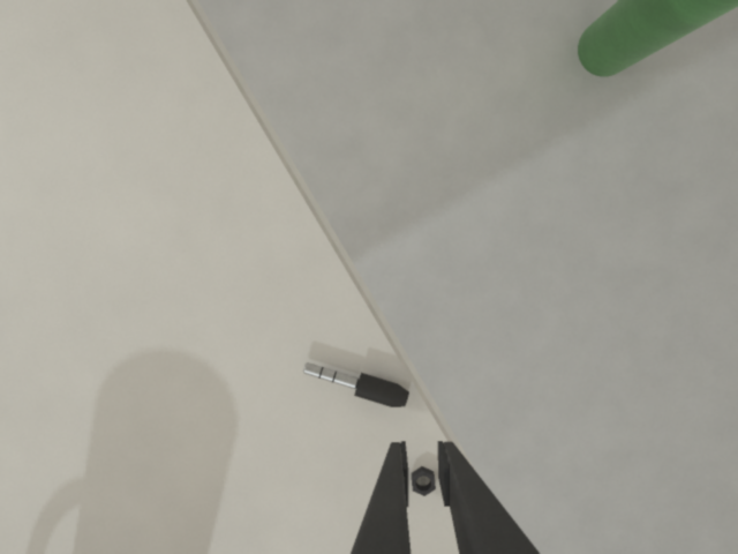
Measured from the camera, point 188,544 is 36 centimetres away.
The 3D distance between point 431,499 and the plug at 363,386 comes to 8 centimetres.
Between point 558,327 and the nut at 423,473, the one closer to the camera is the nut at 423,473.
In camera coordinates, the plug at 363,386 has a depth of 34 centimetres.
